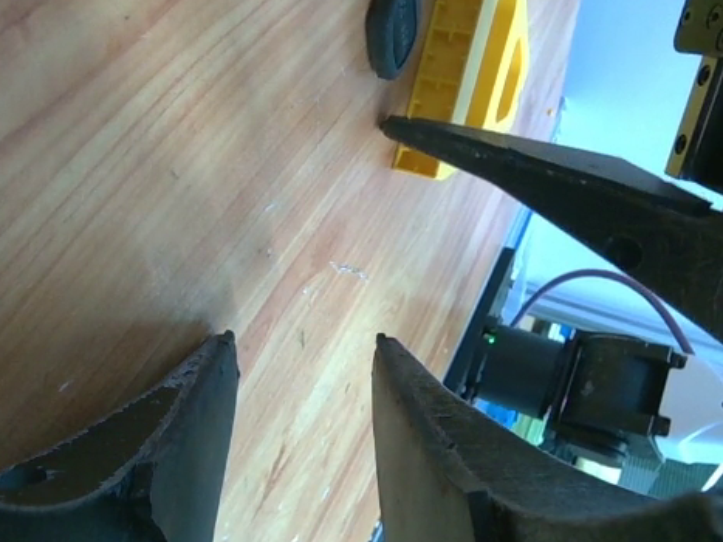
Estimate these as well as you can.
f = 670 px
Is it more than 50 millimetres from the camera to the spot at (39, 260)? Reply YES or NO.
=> YES
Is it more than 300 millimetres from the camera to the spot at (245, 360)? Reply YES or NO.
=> NO
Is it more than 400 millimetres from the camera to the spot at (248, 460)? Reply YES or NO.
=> NO
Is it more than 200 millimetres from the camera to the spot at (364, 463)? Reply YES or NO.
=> YES
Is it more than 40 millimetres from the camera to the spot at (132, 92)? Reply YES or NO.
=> YES
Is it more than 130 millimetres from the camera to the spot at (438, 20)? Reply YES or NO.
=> YES
